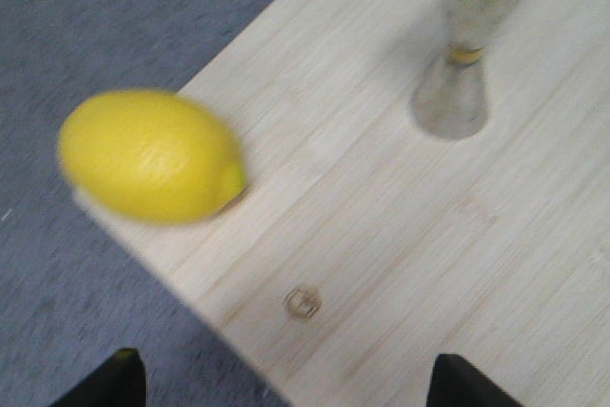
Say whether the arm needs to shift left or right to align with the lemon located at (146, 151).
Left
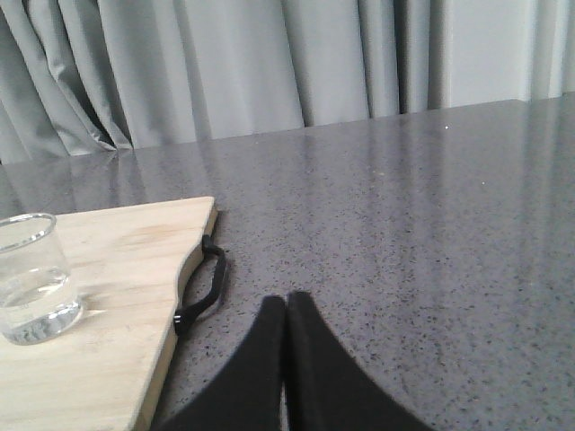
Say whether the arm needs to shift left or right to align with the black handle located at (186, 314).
Left
